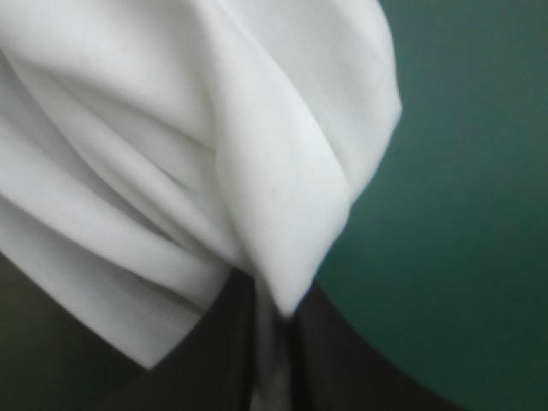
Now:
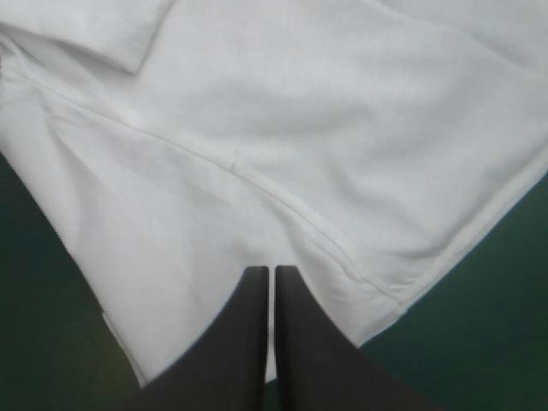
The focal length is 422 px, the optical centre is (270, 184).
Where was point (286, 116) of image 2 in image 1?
out of view
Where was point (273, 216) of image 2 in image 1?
out of view
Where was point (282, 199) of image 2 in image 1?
out of view
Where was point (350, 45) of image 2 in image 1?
out of view
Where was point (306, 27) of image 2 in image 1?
out of view
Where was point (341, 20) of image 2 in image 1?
out of view
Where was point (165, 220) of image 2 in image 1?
out of view
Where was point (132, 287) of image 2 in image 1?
out of view
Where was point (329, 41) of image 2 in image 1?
out of view
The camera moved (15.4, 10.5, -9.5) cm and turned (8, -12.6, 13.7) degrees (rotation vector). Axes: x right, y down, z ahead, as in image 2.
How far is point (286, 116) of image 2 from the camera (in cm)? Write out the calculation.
Match in image 1: out of view, so can't triangulate
Estimated depth ≈ 22.3 cm
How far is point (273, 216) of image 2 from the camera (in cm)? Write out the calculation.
Match in image 1: out of view, so can't triangulate
Estimated depth ≈ 22.0 cm
